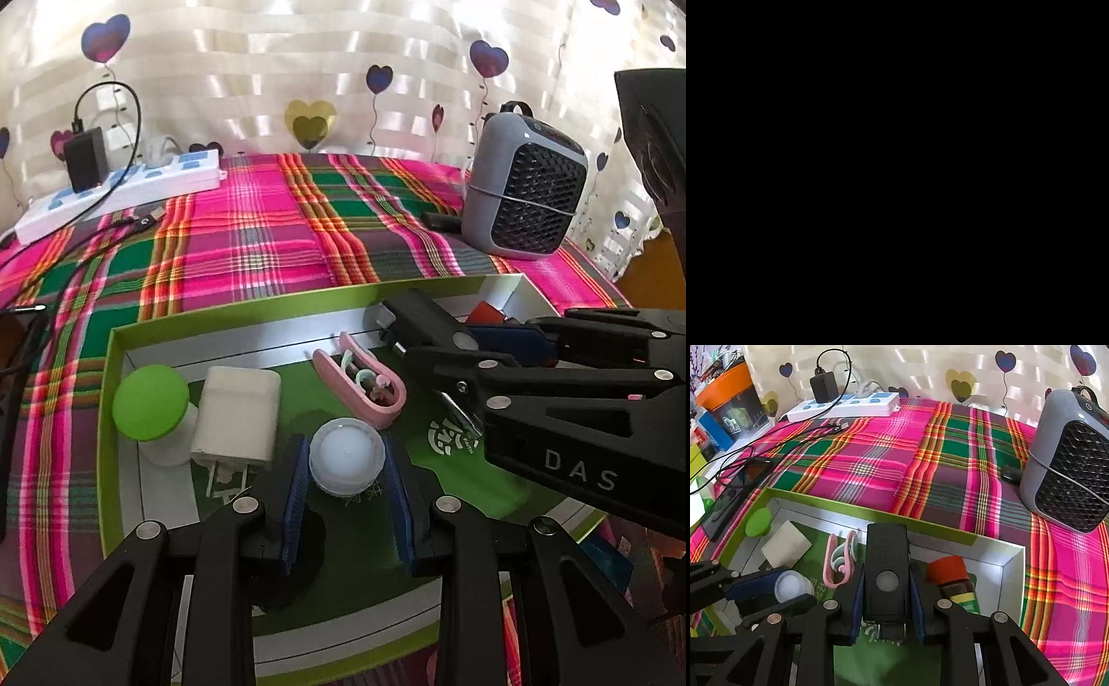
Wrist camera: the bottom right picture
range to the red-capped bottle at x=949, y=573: 0.109 meters
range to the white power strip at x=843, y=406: 0.299 meters
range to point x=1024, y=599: 0.117 meters
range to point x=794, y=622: 0.062 meters
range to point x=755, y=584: 0.098 meters
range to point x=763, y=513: 0.143 meters
